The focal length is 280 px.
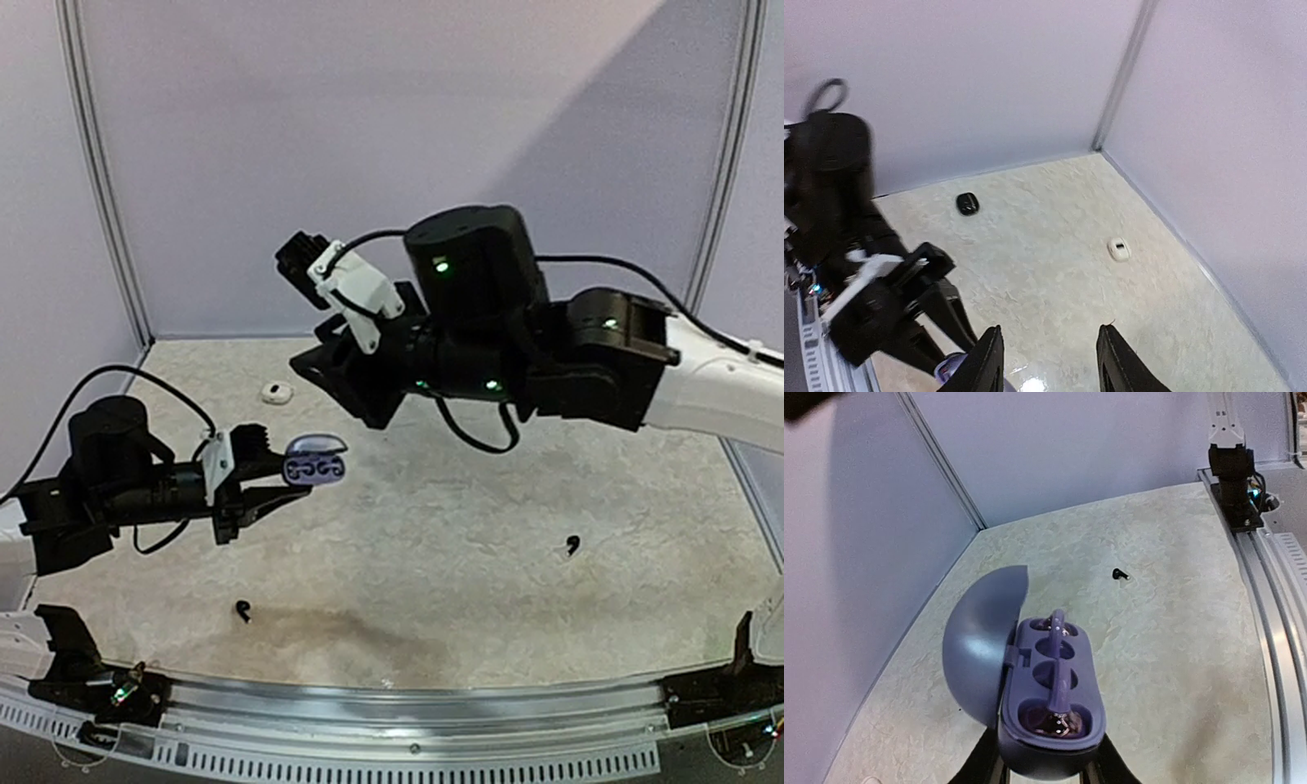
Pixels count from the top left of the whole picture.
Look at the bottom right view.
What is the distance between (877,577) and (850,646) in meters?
0.183

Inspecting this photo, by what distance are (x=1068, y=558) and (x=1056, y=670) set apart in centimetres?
50.9

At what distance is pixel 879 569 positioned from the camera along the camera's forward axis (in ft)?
2.028

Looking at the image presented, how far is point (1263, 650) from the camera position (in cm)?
25.6

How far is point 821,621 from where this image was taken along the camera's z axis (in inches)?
18.30

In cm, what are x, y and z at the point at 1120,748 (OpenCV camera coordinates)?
(8.4, 17.9, 26.0)

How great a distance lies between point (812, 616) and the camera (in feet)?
1.473

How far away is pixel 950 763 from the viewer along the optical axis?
320 millimetres

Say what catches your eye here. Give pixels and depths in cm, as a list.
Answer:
- case (1054, 678): 7.2 cm

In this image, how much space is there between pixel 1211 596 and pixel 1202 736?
0.661ft

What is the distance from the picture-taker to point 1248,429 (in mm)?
498

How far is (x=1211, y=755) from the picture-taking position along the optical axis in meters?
0.208

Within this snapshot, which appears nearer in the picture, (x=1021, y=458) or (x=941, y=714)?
(x=941, y=714)

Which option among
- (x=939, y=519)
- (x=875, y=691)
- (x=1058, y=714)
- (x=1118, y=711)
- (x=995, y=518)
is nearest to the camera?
(x=1058, y=714)

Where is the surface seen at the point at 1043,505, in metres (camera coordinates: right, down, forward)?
(0.000, -0.252, 0.863)

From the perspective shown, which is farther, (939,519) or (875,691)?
(939,519)

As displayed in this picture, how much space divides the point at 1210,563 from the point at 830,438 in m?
0.866

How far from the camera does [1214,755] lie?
207 millimetres
